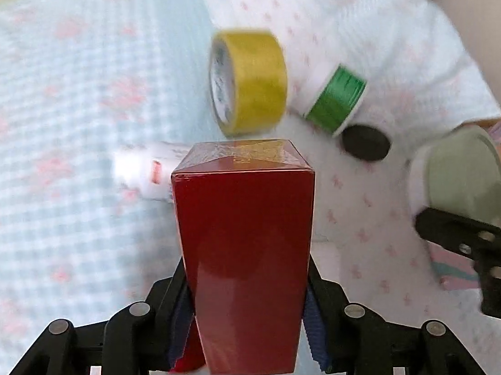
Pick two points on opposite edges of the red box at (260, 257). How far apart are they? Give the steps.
Actual size ≈ 4.1 cm
Edge pixels: (184, 260), (308, 256)
Size in pixels = √((308 − 184)² + (260 − 256)²) = 124 px
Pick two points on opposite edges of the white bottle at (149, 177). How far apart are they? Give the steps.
Actual size ≈ 4.6 cm
Edge pixels: (147, 199), (153, 143)
Size in pixels = √((153 − 147)² + (199 − 143)²) = 56 px
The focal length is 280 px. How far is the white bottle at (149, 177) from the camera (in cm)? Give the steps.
Distance from the camera = focal length × actual size ÷ size in pixels = 280 × 4.6 ÷ 56 = 23.0 cm
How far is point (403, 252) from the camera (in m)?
0.27
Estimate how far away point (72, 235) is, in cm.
21.9
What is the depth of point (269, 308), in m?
0.10
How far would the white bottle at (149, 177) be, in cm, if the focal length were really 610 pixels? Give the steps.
Distance from the camera = focal length × actual size ÷ size in pixels = 610 × 4.6 ÷ 56 = 50.1 cm
